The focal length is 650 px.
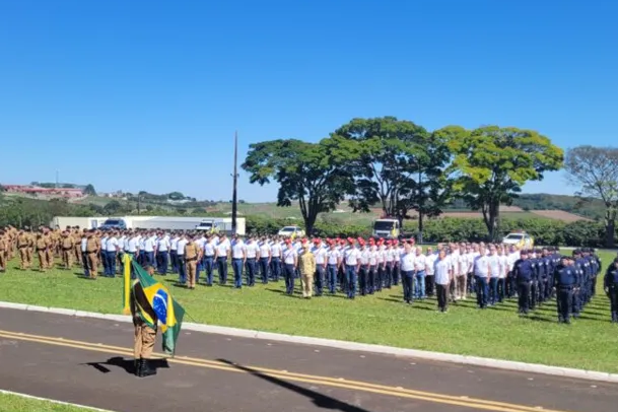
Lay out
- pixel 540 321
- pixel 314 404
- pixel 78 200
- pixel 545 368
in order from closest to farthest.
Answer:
pixel 314 404 < pixel 545 368 < pixel 78 200 < pixel 540 321

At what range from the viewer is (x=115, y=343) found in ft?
35.7

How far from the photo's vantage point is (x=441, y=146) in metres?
8.82

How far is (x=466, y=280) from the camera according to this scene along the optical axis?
18.4 meters

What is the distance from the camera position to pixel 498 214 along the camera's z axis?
9229 mm

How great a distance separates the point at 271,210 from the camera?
35.6 ft

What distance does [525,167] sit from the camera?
8232 mm

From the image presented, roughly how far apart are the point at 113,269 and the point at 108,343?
12.1 meters

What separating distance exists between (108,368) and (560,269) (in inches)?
369

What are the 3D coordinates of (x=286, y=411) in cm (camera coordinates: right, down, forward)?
(-24, 226, 711)

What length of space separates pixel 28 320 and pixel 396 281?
1177cm

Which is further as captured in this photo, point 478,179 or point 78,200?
point 78,200

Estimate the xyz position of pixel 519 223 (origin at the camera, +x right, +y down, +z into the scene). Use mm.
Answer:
(3883, 329, 11943)

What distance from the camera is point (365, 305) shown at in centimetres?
1627

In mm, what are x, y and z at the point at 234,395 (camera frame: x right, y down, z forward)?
(-885, 2265, 7755)

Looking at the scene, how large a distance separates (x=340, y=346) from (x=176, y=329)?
10.7 ft

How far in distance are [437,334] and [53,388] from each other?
680 cm

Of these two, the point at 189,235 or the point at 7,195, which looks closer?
the point at 7,195

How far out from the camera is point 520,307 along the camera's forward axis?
50.1ft

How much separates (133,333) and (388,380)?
17.9 feet

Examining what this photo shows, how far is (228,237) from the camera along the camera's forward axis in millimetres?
21304

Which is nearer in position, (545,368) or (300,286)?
(545,368)

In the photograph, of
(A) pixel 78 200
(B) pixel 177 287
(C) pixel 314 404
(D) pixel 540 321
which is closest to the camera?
(C) pixel 314 404
